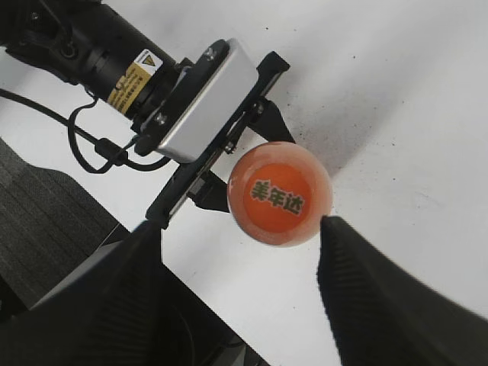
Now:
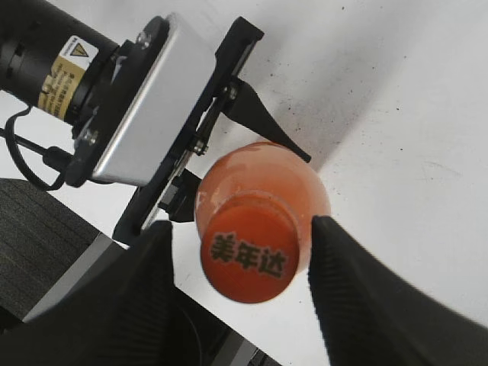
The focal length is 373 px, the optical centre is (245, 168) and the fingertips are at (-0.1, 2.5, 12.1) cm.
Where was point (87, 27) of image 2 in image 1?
[155, 44]
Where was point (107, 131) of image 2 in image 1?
[173, 116]
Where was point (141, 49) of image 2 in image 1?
[207, 61]
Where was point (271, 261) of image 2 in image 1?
[292, 202]
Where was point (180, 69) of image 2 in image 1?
[233, 77]
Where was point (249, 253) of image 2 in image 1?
[278, 195]
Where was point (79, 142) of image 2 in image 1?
[148, 124]
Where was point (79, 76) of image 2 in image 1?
[146, 80]
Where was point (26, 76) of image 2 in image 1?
[106, 74]
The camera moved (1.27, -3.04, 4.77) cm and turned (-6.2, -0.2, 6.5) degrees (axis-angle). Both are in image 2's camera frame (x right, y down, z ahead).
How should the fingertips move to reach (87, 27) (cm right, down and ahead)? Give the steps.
In image 1: (155, 44)
Lens distortion: small
Corrected for the turn = (155, 44) rotated by (6.2, 0.2, -6.5) degrees = (136, 9)
Parallax in x = 136 - 87 = 49 px
Pixels from centre = 136 - 245 = -109 px
Depth = (focal length × move right - pixels from centre × move ahead) / parallax = (373 × 1.27 - (-109) × 4.77) / 49 = (473.71 - (-519.93)) / 49 = 993.64 / 49 = 20.3 cm
Right of the camera = (x - centre x) × depth / focal length = (87 - 245) × 20.3 / 373 = -8.6 cm
Down from the camera = (y - centre y) × depth / focal length = (27 - 168) × 20.3 / 373 = -7.7 cm
Offset = (right, down, depth) - fingertips = (-8.6, -7.7, 20.3) - (-0.1, 2.5, 12.1) = (-8.5, -10.2, 8.2) cm
Would the fingertips close on that exact spot? no
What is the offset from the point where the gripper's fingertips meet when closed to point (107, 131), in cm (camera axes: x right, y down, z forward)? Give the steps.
In image 1: (173, 116)
Lens distortion: small
Corrected for the turn = (173, 116) rotated by (6.2, 0.2, -6.5) degrees = (165, 83)
Parallax in x = 165 - 107 = 58 px
Pixels from centre = 165 - 245 = -80 px
Depth = (focal length × move right - pixels from centre × move ahead) / parallax = (373 × 1.27 - (-80) × 4.77) / 58 = (473.71 - (-381.6)) / 58 = 855.31 / 58 = 14.7 cm
Right of the camera = (x - centre x) × depth / focal length = (107 - 245) × 14.7 / 373 = -5.4 cm
Down from the camera = (y - centre y) × depth / focal length = (131 - 168) × 14.7 / 373 = -1.5 cm
Offset = (right, down, depth) - fingertips = (-5.4, -1.5, 14.7) - (-0.1, 2.5, 12.1) = (-5.3, -4.0, 2.6) cm
Would the fingertips close on that exact spot? no
